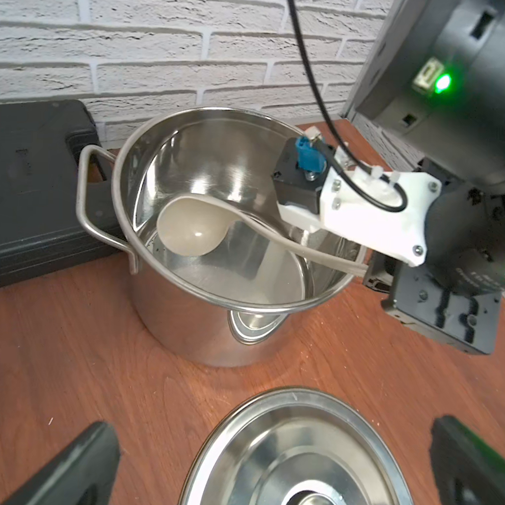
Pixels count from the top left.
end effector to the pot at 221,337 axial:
7.4 inches
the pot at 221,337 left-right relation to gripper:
Left
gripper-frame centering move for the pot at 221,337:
Left 2.1 inches, then down 5.4 inches
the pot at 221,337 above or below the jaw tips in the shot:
Above
